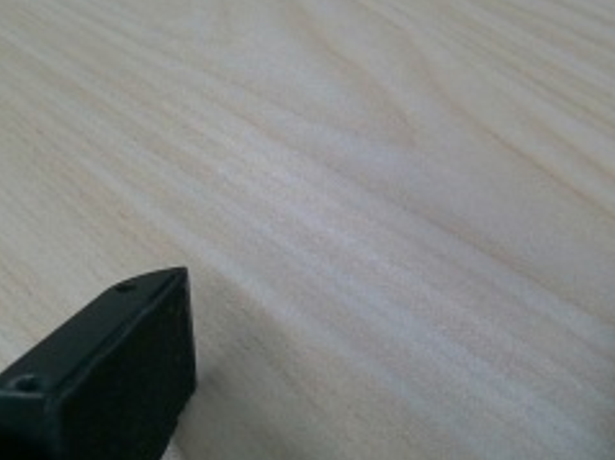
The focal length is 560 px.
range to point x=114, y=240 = 4.8 in
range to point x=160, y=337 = 3.0 in
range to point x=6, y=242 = 4.9 in
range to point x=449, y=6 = 5.8 in
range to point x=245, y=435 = 3.9 in
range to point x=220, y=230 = 4.7 in
